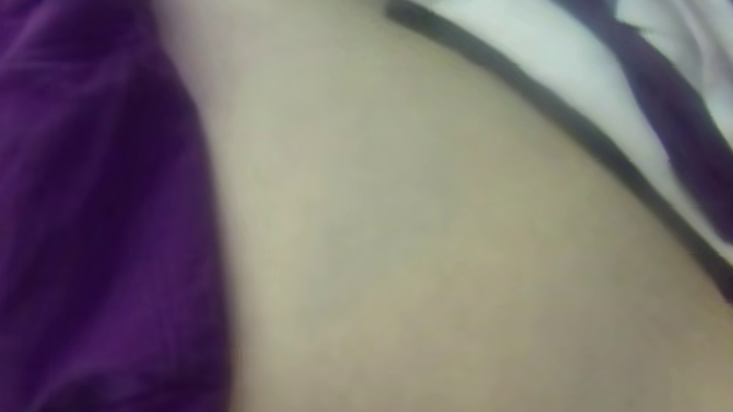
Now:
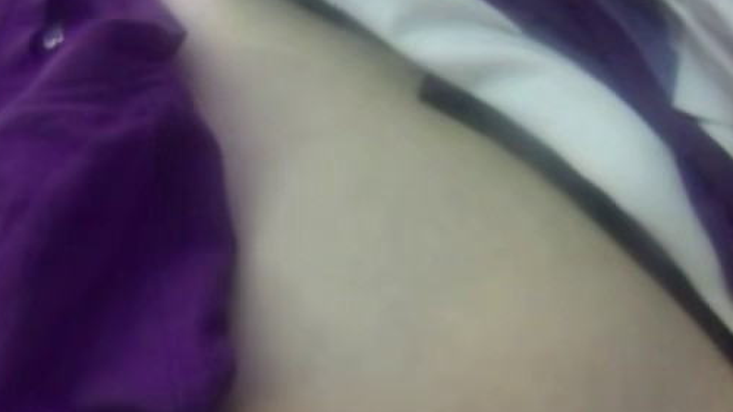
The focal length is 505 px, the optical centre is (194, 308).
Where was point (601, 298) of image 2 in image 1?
[561, 188]
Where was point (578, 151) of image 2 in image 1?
[530, 58]
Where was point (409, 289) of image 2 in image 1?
[381, 178]
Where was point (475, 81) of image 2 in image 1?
out of view
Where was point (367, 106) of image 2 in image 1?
[337, 24]
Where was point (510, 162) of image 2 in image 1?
[471, 69]
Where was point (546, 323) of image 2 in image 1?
[508, 208]
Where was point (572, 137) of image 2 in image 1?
[524, 45]
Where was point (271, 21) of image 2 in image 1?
out of view
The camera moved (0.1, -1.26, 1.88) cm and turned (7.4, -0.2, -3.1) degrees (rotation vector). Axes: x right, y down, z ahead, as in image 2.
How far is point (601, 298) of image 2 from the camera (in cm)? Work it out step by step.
Match in image 1: (561, 188)
Lens distortion: too large to triangulate
Depth ≈ 11.2 cm
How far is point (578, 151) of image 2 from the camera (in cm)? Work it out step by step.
Match in image 1: (530, 58)
Lens distortion: too large to triangulate
Depth ≈ 10.6 cm
